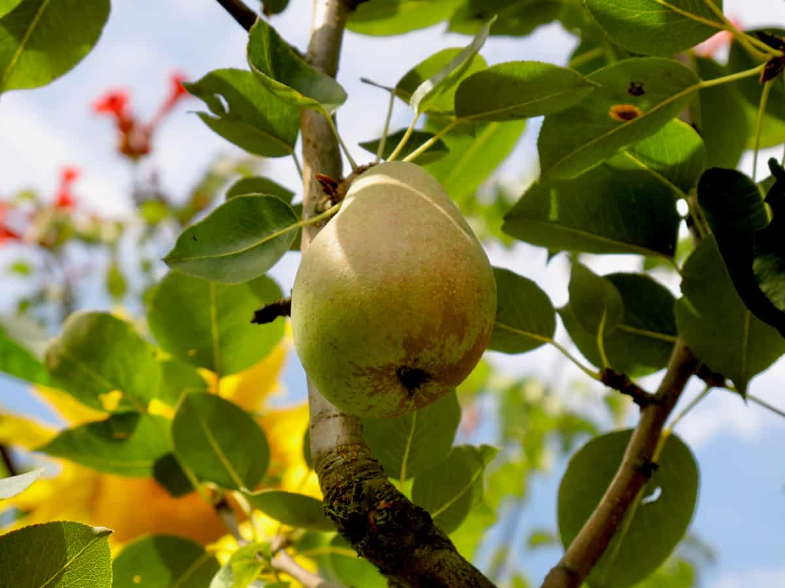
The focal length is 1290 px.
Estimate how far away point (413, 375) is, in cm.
32.0
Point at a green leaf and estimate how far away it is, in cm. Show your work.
Pixel: (615, 199)
Edges: (511, 235), (704, 163)
Apparent span = sqrt((704 - 511)^2 + (235 - 163)^2) = 206 px
True span: about 6.8 cm
Depth = focal length * true span / apparent span = 1290 * 6.8 / 206 = 42.6 cm
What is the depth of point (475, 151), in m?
0.46
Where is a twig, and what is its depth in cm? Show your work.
Pixel: (627, 387)
Edges: (600, 372), (655, 403)
Apparent span = sqrt((655 - 600)^2 + (403 - 372)^2) = 63 px
True span: about 2.0 cm
Depth = focal length * true span / apparent span = 1290 * 2.0 / 63 = 41.0 cm
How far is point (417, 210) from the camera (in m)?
0.33
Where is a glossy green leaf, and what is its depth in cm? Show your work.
Pixel: (615, 114)
Edges: (541, 162), (685, 66)
Apparent span = sqrt((685 - 541)^2 + (162 - 66)^2) = 173 px
True span: about 5.2 cm
Depth = focal length * true span / apparent span = 1290 * 5.2 / 173 = 38.8 cm
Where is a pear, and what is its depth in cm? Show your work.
Pixel: (392, 295)
Edges: (373, 415), (413, 164)
Apparent span = sqrt((413 - 373)^2 + (415 - 164)^2) = 254 px
True span: about 6.3 cm
Depth = focal length * true span / apparent span = 1290 * 6.3 / 254 = 32.0 cm
